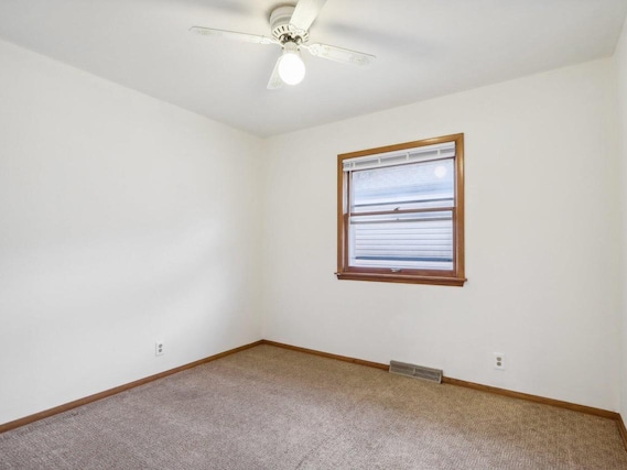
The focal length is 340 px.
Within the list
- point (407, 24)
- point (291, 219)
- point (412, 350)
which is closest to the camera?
point (407, 24)

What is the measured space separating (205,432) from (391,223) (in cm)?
230

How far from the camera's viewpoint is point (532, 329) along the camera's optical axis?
2490 mm

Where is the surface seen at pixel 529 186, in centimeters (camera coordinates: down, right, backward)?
(-38, 167, -252)

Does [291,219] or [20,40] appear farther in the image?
[291,219]

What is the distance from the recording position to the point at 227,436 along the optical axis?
7.00 ft

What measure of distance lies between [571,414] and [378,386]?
4.48 feet

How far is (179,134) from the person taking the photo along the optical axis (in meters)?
3.31

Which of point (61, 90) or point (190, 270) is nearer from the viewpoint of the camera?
point (61, 90)

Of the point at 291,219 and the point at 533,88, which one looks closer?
the point at 533,88

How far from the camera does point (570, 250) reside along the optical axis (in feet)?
7.72

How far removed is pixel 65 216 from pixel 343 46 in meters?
2.33

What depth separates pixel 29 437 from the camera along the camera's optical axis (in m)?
2.16

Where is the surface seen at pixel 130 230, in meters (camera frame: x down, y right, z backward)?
(-0.04, -1.54, -2.92)

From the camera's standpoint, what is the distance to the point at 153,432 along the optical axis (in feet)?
7.22

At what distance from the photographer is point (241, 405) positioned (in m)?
2.53

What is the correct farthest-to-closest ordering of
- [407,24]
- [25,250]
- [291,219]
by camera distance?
[291,219], [25,250], [407,24]

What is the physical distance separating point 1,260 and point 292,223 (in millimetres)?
2443

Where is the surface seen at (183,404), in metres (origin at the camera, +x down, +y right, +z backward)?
(1.27, -0.97, -2.57)

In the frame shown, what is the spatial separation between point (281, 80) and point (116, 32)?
3.44 ft

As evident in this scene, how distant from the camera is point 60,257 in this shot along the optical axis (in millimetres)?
2514

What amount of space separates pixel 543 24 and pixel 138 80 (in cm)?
291

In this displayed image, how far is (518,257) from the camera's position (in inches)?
101
